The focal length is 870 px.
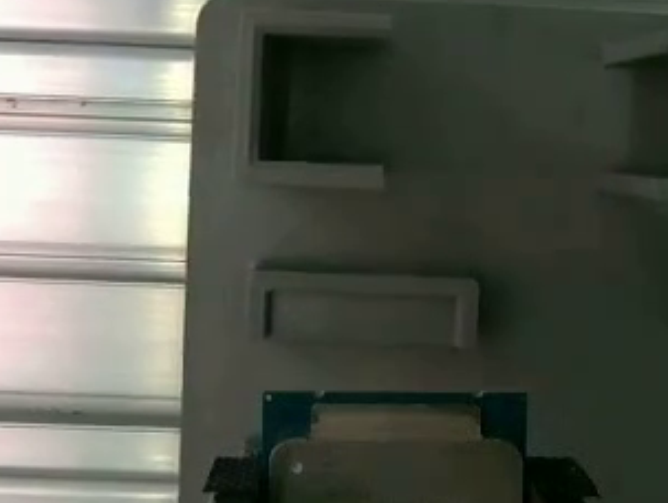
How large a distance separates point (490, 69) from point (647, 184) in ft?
0.169

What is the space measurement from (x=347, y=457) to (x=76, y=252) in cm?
12.2

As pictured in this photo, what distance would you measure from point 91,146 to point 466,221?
0.102 metres

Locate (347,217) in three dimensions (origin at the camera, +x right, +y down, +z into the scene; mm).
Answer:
(3, -9, 231)

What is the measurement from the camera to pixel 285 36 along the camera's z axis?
194mm

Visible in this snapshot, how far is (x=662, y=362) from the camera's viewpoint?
0.240 meters

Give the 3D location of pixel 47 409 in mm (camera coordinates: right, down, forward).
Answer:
(-78, 43, 245)

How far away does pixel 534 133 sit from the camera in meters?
0.228

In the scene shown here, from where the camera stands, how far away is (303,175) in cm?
19.1

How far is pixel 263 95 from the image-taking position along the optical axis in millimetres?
197

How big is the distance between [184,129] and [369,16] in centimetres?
7.1

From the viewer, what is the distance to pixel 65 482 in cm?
24.8

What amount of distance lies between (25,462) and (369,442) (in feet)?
0.454

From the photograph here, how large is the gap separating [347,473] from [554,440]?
0.113m

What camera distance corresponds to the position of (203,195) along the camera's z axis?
229 mm

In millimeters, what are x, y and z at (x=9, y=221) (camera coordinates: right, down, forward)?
(-87, -8, 236)

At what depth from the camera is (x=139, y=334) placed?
241 mm

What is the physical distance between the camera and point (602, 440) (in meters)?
0.242
